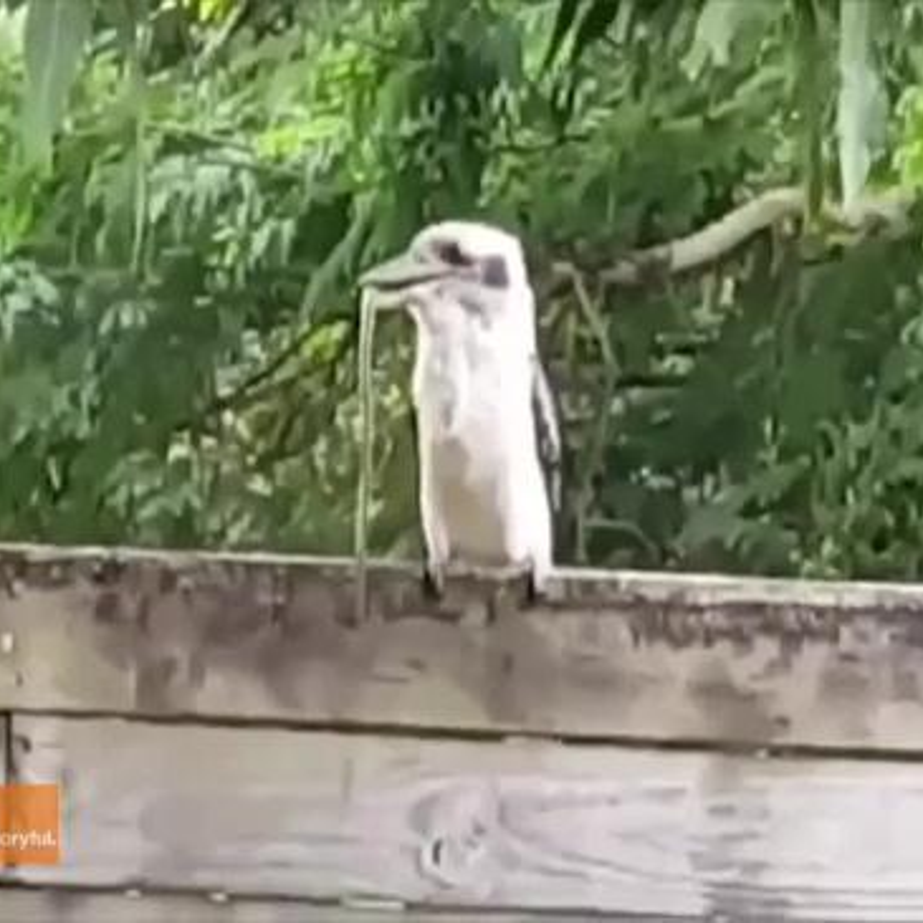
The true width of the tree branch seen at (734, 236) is 0.1 feet.
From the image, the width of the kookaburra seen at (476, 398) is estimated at 0.4 feet.
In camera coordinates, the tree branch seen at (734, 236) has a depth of 9.7 feet.
